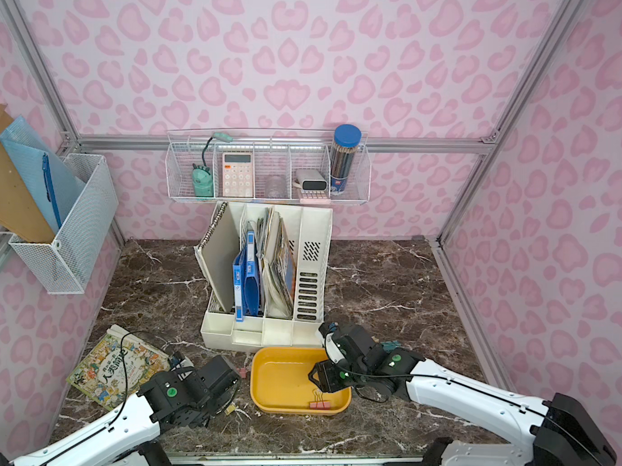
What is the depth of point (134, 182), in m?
1.088
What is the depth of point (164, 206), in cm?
115.8
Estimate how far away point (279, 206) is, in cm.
95.5
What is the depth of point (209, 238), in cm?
85.3
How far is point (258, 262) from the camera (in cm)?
85.9
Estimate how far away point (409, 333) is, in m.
0.990
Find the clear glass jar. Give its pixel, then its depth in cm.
(275, 186), 97.2 cm
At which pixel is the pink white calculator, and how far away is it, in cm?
(237, 173), 96.8 cm
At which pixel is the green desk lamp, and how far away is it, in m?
(202, 179), 0.924 m
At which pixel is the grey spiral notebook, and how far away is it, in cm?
(216, 248), 83.1 cm
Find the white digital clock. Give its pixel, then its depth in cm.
(310, 181), 90.1 cm
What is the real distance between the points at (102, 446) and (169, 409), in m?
0.096
